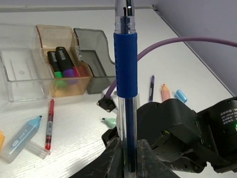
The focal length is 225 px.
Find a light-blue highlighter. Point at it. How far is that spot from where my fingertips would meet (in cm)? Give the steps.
Where the fingertips would meet: pixel (130, 143), depth ≈ 14.9 cm
Light-blue highlighter: pixel (23, 137), depth ≈ 39.2 cm
Forward = object depth − fingertip depth = 39.2 − 14.9 = 24.3 cm
Right of the fingertips ≈ -19.8 cm
Down from the fingertips ≈ 1.7 cm
Total distance = √(forward² + right² + down²) = √(24.3² + (-19.8)² + 1.7²) = 31.4 cm
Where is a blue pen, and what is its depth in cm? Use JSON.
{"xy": [125, 64], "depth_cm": 9.7}
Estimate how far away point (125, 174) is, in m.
0.132
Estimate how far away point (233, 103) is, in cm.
26.6
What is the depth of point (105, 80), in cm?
49.6
